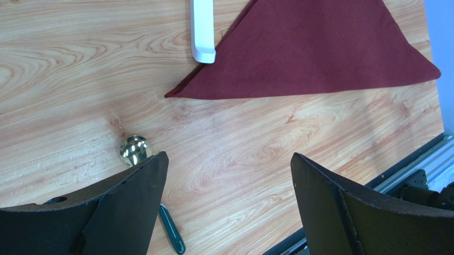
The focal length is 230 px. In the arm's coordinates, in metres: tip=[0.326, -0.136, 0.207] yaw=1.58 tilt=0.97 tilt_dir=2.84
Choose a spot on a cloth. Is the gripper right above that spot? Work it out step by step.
Cloth: pixel (302, 47)
Going straight down, the gripper lands at: (174, 145)
Error right in the image: about 0.228 m
Error up in the image: about 0.179 m
Image right, in the arm's axes = (cos(yaw), sin(yaw)) = (cos(1.58), sin(1.58)) = (-0.009, 1.000)
Image up, in the arm's axes = (-sin(yaw), cos(yaw)) = (-1.000, -0.009)
Move = error right * image right + error up * image up = 0.228 * (-0.009, 1.000) + 0.179 * (-1.000, -0.009) = (-0.181, 0.226) m
New position = tip + move = (0.326, -0.136) + (-0.181, 0.226) = (0.145, 0.090) m
Distance to move = sqrt((-0.181)^2 + 0.226^2) = 0.290 m
Lined up (within 0.02 m)? 0.290 >= 0.02, so no
